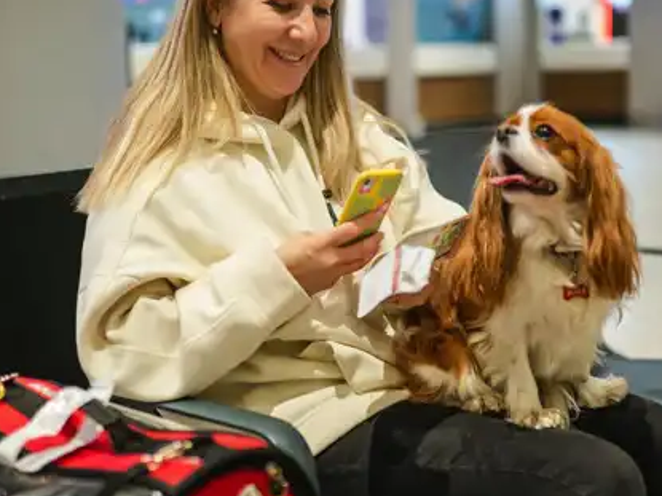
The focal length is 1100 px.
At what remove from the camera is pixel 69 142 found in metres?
6.30

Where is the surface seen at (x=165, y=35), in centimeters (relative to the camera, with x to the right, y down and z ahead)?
(-24, -31, 160)

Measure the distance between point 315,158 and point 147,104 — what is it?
279 millimetres

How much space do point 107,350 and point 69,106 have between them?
5.07 metres

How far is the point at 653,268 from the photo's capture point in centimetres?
543

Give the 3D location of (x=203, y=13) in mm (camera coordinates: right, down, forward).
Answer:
(-182, -335, 1558)

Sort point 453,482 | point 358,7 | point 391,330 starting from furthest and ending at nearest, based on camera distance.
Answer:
point 358,7 > point 391,330 > point 453,482

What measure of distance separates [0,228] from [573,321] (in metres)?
0.88

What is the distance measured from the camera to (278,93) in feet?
5.30

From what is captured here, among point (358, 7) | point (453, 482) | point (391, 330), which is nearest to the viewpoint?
point (453, 482)

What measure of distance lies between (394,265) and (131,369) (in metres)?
0.36

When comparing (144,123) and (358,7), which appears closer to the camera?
(144,123)

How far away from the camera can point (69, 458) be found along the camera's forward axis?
1.12 metres

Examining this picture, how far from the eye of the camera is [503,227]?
1.50 meters

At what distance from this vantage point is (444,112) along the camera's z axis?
1426 cm

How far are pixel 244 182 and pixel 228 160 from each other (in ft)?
0.13

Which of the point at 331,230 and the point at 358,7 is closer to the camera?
the point at 331,230

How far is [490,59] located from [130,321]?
46.0 ft

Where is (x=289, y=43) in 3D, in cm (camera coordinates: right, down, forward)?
(-6, -29, 156)

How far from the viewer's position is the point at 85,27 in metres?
6.24

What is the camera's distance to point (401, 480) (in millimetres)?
1421

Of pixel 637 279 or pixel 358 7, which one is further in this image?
pixel 358 7

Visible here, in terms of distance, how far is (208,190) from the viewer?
4.88 ft
